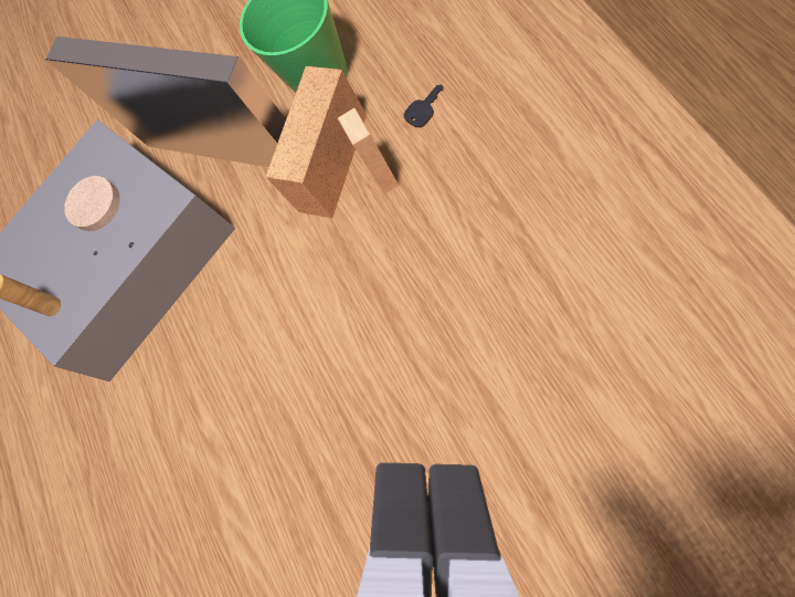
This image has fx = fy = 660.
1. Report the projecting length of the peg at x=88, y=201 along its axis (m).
0.01 m
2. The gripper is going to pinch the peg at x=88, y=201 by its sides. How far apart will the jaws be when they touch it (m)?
0.05 m
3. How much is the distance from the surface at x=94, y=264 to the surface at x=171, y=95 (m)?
0.16 m
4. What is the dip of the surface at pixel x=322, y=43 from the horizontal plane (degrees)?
82 degrees
